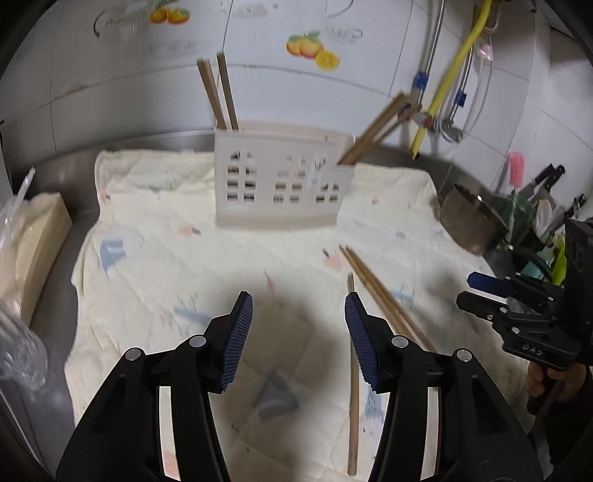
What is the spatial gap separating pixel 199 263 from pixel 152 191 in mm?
164

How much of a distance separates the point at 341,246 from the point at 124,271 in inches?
11.82

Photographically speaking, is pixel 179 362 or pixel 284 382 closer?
pixel 179 362

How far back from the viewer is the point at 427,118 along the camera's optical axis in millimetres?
355

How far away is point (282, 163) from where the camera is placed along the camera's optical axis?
0.265 m

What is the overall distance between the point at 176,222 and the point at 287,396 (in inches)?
10.55

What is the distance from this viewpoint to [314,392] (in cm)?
17.4

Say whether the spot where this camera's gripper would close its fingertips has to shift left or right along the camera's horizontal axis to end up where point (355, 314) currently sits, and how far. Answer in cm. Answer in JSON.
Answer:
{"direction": "right", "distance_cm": 2.6}

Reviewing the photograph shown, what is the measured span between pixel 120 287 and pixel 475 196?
0.736m

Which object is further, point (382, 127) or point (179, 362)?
point (382, 127)

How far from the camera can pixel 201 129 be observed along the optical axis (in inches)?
12.63

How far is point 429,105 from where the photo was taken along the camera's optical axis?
1.331 feet

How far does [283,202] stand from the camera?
0.307 m

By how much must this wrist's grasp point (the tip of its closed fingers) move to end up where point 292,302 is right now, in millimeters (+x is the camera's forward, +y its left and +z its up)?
(117, 6, -35)

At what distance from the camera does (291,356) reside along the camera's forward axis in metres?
0.199

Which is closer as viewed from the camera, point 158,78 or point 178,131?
point 158,78

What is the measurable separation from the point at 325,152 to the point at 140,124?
30.1 centimetres

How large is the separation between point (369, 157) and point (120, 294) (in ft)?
1.606

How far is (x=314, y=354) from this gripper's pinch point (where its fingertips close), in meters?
0.109

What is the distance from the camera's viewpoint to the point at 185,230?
29.4cm

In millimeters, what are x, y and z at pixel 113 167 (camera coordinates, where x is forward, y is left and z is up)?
(251, 284, 111)

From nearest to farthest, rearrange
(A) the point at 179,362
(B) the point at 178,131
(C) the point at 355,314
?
(A) the point at 179,362, (C) the point at 355,314, (B) the point at 178,131

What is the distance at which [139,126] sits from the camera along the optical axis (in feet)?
0.888

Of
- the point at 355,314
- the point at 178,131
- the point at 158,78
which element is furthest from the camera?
the point at 178,131

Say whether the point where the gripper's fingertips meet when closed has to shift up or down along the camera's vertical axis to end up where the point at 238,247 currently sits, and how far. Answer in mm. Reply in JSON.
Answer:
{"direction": "up", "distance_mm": 25}

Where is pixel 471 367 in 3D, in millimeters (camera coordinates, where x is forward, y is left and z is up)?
(51, -58, -43)

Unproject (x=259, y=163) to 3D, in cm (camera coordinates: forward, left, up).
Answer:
(25.9, 4.7, 9.0)
